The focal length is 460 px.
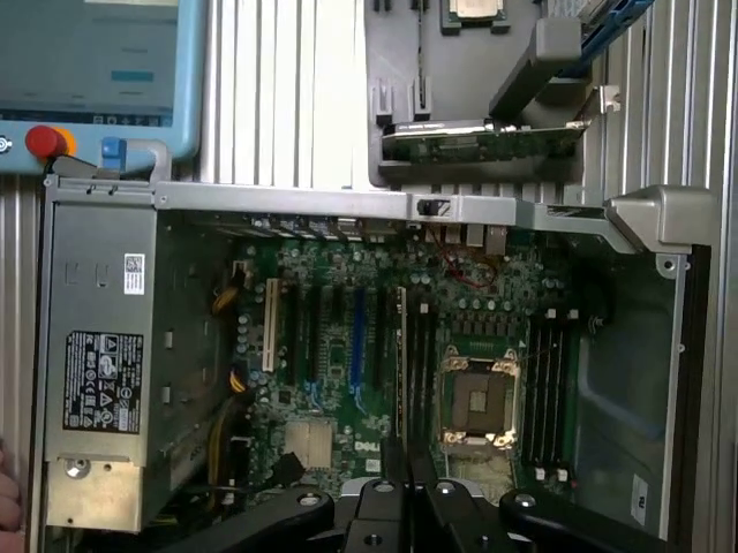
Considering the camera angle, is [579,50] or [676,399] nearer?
[676,399]

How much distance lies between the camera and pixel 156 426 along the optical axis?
0.983 ft

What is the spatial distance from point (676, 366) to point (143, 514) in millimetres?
348

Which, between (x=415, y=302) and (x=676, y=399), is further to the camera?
(x=415, y=302)

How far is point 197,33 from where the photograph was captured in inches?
16.42

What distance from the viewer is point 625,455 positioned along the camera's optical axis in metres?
0.337

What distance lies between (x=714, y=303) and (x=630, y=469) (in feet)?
0.699

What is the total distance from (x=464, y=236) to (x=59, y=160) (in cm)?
31.1

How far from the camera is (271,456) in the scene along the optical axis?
433 mm

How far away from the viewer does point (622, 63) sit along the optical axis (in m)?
0.438

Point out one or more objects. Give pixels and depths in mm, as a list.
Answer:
- ram [400, 368]: 426 mm

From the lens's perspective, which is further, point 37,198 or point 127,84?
point 37,198

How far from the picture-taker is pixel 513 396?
1.394 feet

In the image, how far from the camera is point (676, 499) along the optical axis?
27.2cm

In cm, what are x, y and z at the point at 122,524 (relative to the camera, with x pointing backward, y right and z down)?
(-29.0, -15.8, 15.7)

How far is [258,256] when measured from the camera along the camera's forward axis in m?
0.430

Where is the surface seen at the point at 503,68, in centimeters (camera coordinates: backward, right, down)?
(-43.3, 13.0, -20.5)

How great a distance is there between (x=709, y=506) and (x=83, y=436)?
54.7 cm
